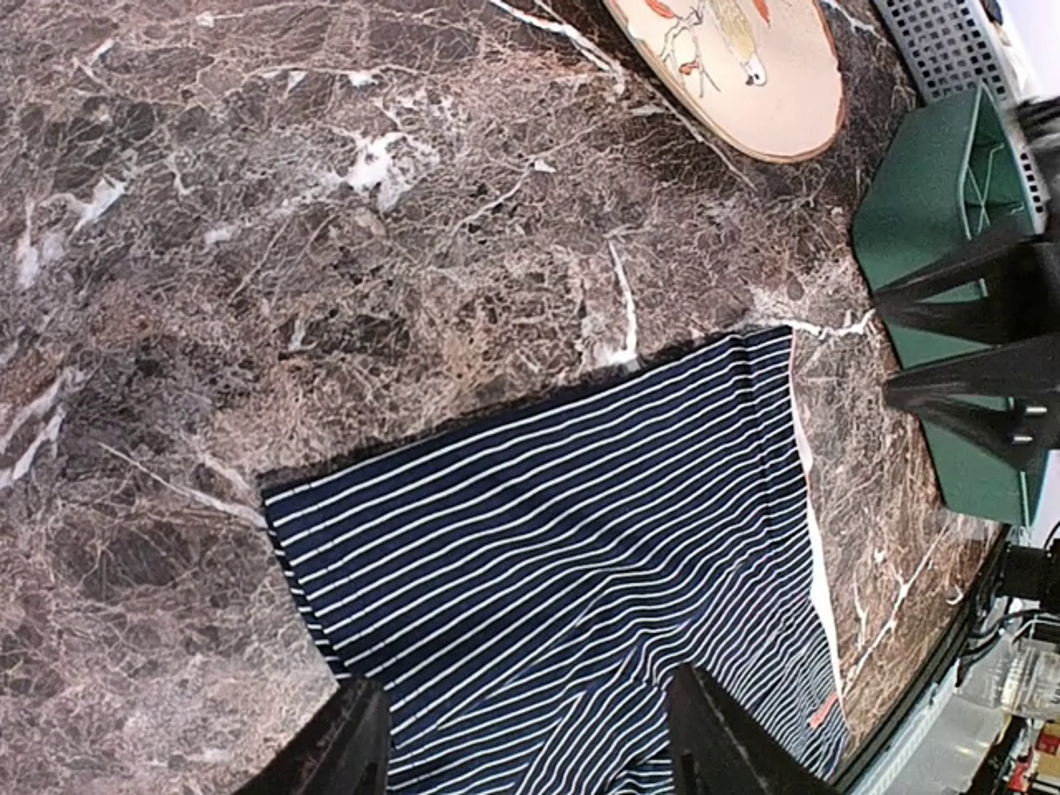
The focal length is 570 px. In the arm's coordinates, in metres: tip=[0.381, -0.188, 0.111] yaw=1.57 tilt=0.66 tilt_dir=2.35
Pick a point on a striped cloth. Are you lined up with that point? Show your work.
Striped cloth: pixel (520, 570)
Where the gripper would land if it went straight down: (388, 577)
Offset right in the picture ≈ 0.049 m
Offset up in the picture ≈ -0.004 m
Picture right, in the arm's axes = (cos(yaw), sin(yaw)) = (cos(1.57), sin(1.57)) = (0.001, 1.000)
Picture up, in the arm's axes = (-sin(yaw), cos(yaw)) = (-1.000, 0.001)
Move = offset right × picture right + offset up × picture up = 0.049 × (0.001, 1.000) + (-0.004) × (-1.000, 0.001) = (0.004, 0.049) m
Target = tip + move = (0.381, -0.188) + (0.004, 0.049) = (0.385, -0.139) m
Distance to move = √(0.004² + 0.049²) = 0.049 m
Lined up (within 0.02 m)? 0.049 ≥ 0.02, so no
